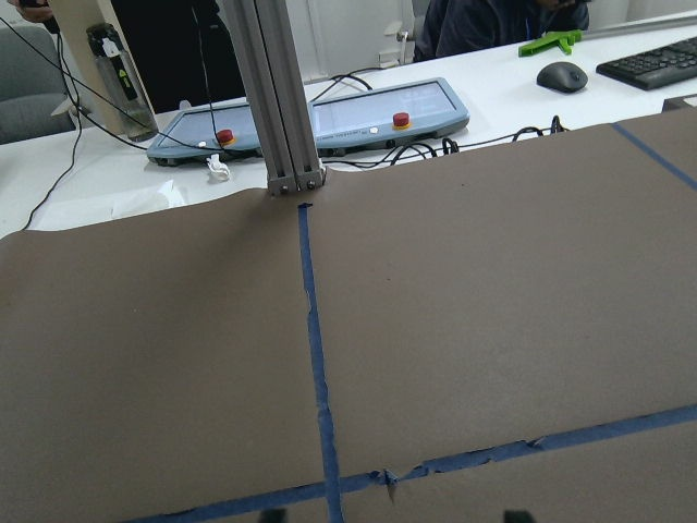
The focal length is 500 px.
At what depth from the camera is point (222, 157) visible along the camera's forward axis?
0.94m

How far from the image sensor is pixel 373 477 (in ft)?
1.05

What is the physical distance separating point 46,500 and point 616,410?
0.39 meters

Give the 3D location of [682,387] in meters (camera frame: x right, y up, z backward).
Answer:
(0.223, -0.085, -0.336)

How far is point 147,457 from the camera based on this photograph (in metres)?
0.36

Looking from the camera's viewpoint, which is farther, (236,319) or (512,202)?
(512,202)

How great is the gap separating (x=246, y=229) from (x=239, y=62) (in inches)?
6.94

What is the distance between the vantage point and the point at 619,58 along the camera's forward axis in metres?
1.08

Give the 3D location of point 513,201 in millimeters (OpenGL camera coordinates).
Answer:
(175, 63, -538)

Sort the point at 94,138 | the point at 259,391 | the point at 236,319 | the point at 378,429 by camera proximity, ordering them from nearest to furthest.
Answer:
the point at 378,429
the point at 259,391
the point at 236,319
the point at 94,138

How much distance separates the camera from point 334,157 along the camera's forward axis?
898mm

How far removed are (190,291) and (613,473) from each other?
38.4 centimetres

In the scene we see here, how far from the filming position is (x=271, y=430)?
1.175 feet

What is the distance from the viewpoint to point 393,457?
0.33 metres

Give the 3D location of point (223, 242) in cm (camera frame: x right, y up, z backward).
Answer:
(-13.9, 1.9, -55.6)

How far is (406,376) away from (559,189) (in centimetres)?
29.5

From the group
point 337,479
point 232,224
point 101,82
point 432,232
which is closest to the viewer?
point 337,479

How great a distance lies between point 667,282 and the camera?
1.352 feet

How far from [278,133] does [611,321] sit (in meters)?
0.38

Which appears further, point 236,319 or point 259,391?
point 236,319

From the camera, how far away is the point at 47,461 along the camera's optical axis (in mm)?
366

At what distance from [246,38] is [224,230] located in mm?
205

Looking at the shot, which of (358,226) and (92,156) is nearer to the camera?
(358,226)
